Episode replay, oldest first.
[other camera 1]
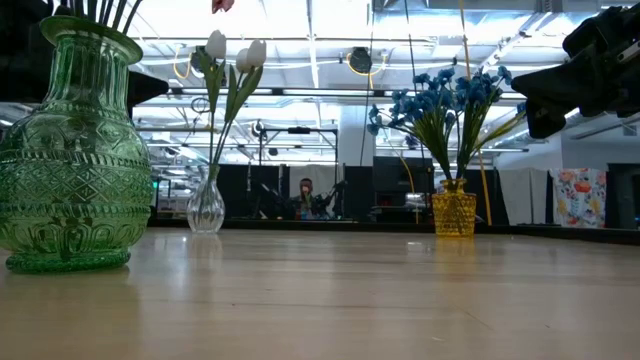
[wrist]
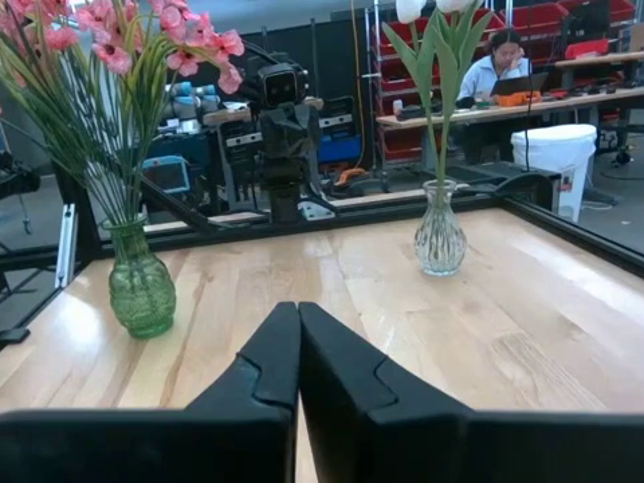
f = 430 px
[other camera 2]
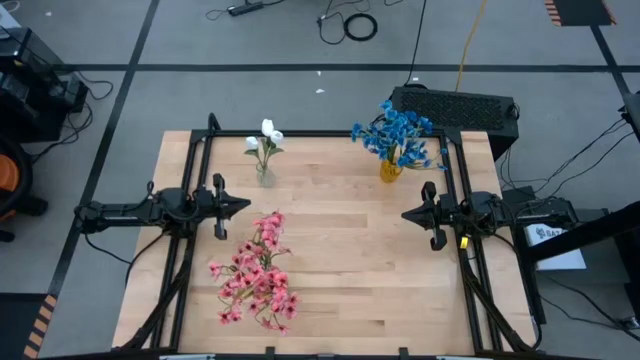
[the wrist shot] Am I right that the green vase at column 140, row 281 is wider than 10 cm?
nope

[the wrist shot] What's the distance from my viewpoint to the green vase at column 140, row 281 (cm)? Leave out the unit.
46.9

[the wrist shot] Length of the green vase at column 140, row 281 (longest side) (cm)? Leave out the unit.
12.9

